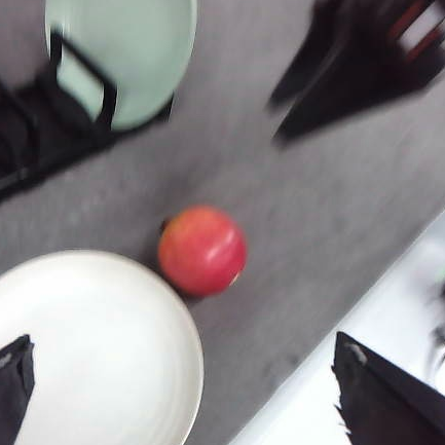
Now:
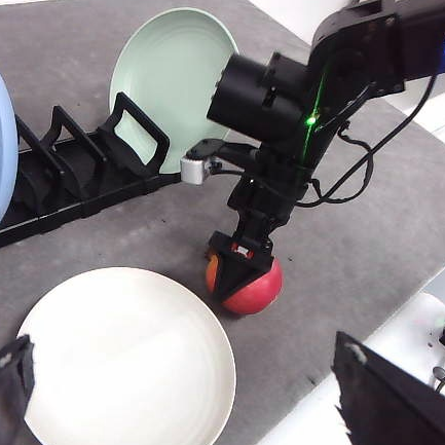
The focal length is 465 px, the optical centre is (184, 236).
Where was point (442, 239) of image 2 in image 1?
out of view
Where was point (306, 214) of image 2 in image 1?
[290, 156]
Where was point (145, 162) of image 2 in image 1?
[94, 115]
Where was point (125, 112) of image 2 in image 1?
[65, 53]
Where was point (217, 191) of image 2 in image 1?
[184, 142]
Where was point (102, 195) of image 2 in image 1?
[42, 164]
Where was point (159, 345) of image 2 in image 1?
[117, 340]
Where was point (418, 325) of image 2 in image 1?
[418, 279]
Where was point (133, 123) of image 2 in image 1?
[76, 66]
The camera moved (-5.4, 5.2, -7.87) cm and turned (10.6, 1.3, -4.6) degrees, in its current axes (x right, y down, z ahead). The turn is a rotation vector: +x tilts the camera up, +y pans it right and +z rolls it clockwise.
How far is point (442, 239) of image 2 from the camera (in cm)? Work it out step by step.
In image 1: out of view, so can't triangulate
Depth ≈ 70.8 cm
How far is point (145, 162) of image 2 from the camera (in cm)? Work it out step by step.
In image 1: (94, 115)
Lens distortion: small
With the camera's turn undone = (94, 115) rotated by (-10.6, -1.3, 4.6) degrees = (92, 196)
Shift in x = 92 − 145 = -53 px
Pixels from centre = 92 − 184 = -92 px
Depth = (focal length × move right − pixels from centre × move ahead) ÷ shift = (465 × (-5.4) − (-92) × (-7.87)) ÷ (-53) = (-2511 − 724.04) ÷ (-53) = -3235.04 ÷ (-53) = 61.0 cm
